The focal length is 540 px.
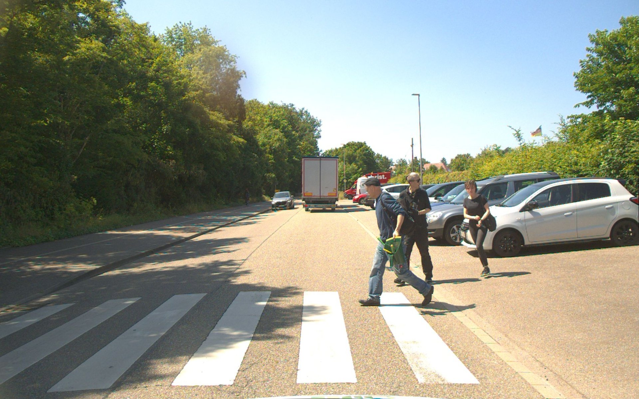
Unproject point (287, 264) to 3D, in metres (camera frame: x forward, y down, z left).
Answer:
(11.46, 1.38, 0.80)

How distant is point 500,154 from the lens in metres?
29.2

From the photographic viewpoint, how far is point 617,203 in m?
11.3

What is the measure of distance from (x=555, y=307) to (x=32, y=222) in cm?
1793

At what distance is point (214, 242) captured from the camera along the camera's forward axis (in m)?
17.5

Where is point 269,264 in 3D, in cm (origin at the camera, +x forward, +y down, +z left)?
(1147, 139, 119)

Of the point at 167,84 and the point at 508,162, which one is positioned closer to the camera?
the point at 508,162

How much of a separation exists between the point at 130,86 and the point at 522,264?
30722 mm

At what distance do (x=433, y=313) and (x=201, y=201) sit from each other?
130 ft

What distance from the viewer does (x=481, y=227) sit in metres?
9.41

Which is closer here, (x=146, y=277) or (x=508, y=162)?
(x=146, y=277)

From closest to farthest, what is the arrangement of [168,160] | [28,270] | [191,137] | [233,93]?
[28,270] → [168,160] → [191,137] → [233,93]

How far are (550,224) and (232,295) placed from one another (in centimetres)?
706

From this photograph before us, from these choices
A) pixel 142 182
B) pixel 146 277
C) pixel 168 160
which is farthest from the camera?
pixel 168 160

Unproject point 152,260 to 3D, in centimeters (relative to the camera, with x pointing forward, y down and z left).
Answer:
(1371, 157, 439)

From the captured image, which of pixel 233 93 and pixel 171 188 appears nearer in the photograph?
pixel 171 188

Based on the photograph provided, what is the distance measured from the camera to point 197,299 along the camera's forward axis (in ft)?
26.1

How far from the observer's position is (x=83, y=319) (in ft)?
23.4

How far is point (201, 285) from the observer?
362 inches

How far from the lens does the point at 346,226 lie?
22.2m

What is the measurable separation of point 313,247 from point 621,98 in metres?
18.8

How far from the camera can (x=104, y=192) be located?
25.4 m

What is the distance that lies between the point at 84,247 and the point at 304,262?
843cm
